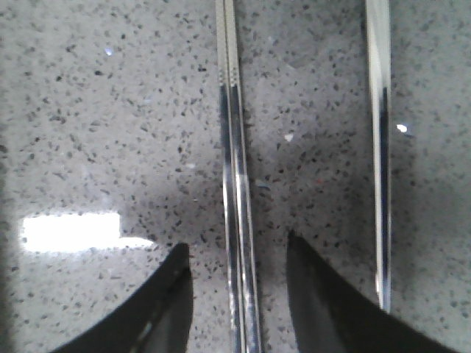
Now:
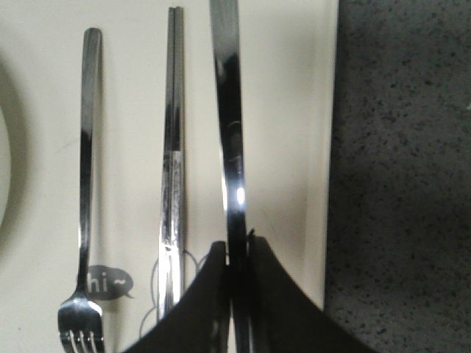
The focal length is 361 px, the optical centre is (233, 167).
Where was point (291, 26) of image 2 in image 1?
out of view
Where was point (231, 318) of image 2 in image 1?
on the gripper
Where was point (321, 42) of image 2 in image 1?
out of view
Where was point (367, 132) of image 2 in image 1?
[35, 136]
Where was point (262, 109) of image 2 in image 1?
out of view
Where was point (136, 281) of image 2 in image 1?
out of view
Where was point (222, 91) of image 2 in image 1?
moved
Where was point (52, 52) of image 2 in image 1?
out of view
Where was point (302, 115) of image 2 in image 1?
out of view
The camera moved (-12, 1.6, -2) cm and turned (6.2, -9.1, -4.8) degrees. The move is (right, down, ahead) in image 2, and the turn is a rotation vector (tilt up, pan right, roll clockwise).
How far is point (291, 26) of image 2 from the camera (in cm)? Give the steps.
Same point in image 1: out of view, so can't triangulate
Depth: about 18.3 cm
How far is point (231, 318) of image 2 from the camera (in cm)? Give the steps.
Same point in image 1: it moves with the camera, so can't triangulate
Depth: about 7.2 cm
